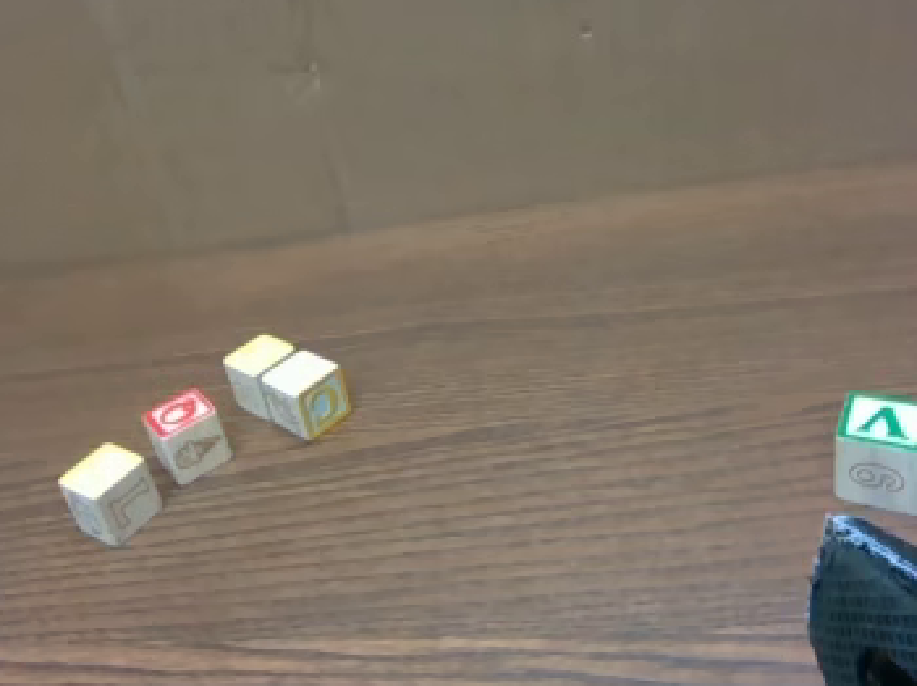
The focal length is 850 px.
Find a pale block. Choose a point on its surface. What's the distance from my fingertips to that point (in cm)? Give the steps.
Where the fingertips would meet: at (394, 562), depth ≈ 9.5 cm
Pale block: at (184, 428), depth ≈ 41.0 cm
Forward = object depth - fingertip depth = 41.0 - 9.5 = 31.5 cm
Right of the fingertips ≈ -10.2 cm
Down from the fingertips ≈ 5.1 cm
Distance = √(forward² + right² + down²) = √(31.5² + (-10.2)² + 5.1²) = 33.5 cm
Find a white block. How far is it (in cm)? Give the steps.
Pixel: (307, 396)
Edges: (271, 418), (339, 373)
Size in pixels = √((339 - 271)² + (418 - 373)²) = 82 px
Real size ≈ 4.4 cm
Depth = focal length × real size / size in pixels = 850 × 4.4 / 82 = 45.6 cm
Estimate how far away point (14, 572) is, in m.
0.39
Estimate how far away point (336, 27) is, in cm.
59.5
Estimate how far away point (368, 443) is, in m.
0.42
